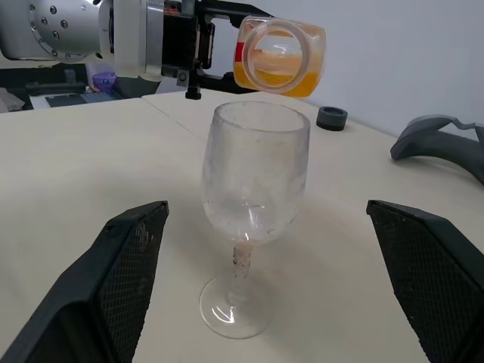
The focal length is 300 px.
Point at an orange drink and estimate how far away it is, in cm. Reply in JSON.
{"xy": [281, 76], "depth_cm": 18.8}
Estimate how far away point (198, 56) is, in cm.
22.8
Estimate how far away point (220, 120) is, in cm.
16.6
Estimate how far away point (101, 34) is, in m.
0.219
